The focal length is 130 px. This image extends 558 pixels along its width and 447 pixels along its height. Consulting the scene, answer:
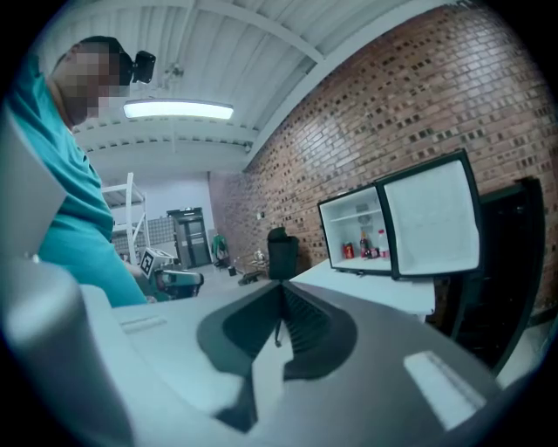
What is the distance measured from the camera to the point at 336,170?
3.427 ft

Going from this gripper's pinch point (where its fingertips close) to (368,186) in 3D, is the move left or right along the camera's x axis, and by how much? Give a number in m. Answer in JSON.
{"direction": "right", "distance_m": 0.425}

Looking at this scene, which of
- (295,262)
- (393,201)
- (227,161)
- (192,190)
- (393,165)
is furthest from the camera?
(192,190)

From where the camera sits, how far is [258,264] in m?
1.884

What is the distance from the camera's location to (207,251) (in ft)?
16.003

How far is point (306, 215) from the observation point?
1398 millimetres

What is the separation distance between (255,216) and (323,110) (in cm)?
192.4

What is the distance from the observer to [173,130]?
4.156 feet

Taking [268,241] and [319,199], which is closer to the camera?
[319,199]

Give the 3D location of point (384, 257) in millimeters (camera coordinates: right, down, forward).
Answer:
(557, 214, 589)

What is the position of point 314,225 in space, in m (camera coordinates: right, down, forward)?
(0.334, 0.074, 1.331)

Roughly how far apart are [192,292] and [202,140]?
2647 millimetres

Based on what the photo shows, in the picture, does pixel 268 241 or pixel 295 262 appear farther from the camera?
pixel 268 241

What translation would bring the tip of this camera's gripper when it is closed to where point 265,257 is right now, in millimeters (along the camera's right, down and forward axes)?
(-246, 539, 1851)

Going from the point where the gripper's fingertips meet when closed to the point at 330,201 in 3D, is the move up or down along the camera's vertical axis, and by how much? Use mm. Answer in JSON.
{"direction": "up", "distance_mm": 158}

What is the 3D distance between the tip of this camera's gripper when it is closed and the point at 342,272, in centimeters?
82.1

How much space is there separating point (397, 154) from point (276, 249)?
1.465 metres

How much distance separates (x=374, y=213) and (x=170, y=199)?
6043 mm

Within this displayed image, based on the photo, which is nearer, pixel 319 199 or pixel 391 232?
pixel 391 232

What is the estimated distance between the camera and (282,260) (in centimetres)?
146.7

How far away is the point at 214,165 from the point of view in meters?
2.231

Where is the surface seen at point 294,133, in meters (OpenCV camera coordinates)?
(0.141, -0.981, 1.351)

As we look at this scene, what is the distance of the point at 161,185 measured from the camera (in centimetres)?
401.0

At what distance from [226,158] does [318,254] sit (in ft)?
7.381

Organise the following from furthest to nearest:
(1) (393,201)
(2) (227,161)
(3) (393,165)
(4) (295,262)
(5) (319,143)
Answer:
(2) (227,161), (4) (295,262), (5) (319,143), (3) (393,165), (1) (393,201)

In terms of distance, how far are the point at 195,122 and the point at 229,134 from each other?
0.571 m

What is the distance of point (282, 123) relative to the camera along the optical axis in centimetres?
148.3
